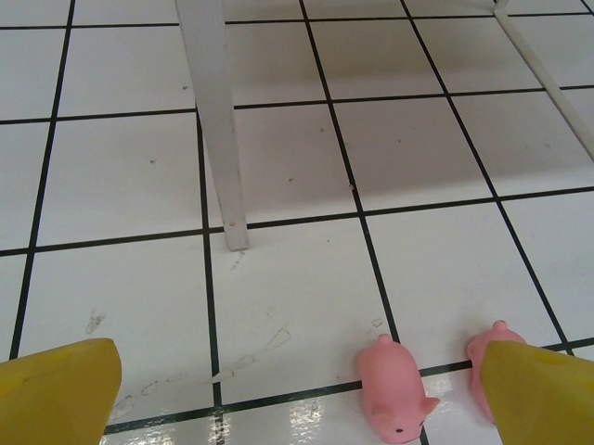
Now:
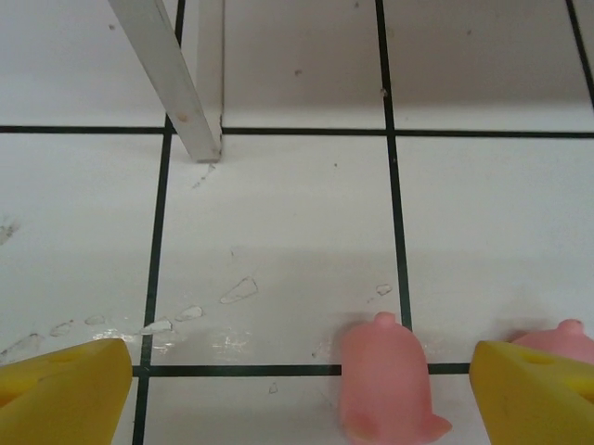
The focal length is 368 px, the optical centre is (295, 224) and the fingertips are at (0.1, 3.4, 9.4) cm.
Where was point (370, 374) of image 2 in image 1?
[382, 376]
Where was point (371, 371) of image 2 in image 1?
[382, 373]
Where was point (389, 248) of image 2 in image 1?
[375, 293]
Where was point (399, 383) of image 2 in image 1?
[402, 378]
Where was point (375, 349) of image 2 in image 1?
[382, 359]
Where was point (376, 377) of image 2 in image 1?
[386, 377]
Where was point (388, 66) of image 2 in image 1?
[351, 169]
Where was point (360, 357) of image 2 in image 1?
[373, 366]
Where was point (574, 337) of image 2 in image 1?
[503, 332]
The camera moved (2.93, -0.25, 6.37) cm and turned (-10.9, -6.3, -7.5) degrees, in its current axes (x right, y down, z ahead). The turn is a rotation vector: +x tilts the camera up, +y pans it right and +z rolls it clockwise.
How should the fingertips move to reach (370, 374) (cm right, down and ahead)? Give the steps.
Match in image 1: (382, 376)
Lens distortion: small
Without the rotation = (382, 376) rotated by (10.9, 6.3, 7.5) degrees = (404, 314)
Shift in y = 314 - 374 = -60 px
Pixels from centre = 314 - 224 = 90 px
Depth = (focal length * move down - pixels from centre * move ahead) / shift = (368 * (-0.25) - 90 * 6.37) / (-60) = (-92 - 573.3) / (-60) = -665.3 / (-60) = 11.1 cm
Right of the camera = (x - centre x) * depth / focal length = (370 - 295) * 11.1 / 368 = 2.3 cm
Down from the camera = (y - centre y) * depth / focal length = (374 - 224) * 11.1 / 368 = 4.5 cm
From the fingertips = (right, down, depth) - fingertips = (2.3, 4.5, 11.1) - (0.1, 3.4, 9.4) = (2.2, 1.1, 1.7) cm
Between the fingers? maybe
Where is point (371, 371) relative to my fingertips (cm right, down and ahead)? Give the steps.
Match in image 1: (382, 373)
Lens distortion: small
Without the rotation = (382, 373) rotated by (10.9, 6.3, 7.5) degrees = (404, 312)
Shift in y = 312 - 371 = -59 px
Pixels from centre = 312 - 224 = 88 px
Depth = (focal length * move down - pixels from centre * move ahead) / shift = (368 * (-0.25) - 88 * 6.37) / (-59) = (-92 - 560.56) / (-59) = -652.56 / (-59) = 11.1 cm
Right of the camera = (x - centre x) * depth / focal length = (371 - 295) * 11.1 / 368 = 2.3 cm
Down from the camera = (y - centre y) * depth / focal length = (371 - 224) * 11.1 / 368 = 4.4 cm
From the fingertips = (right, down, depth) - fingertips = (2.3, 4.4, 11.1) - (0.1, 3.4, 9.4) = (2.2, 1.0, 1.7) cm
Between the fingers? maybe
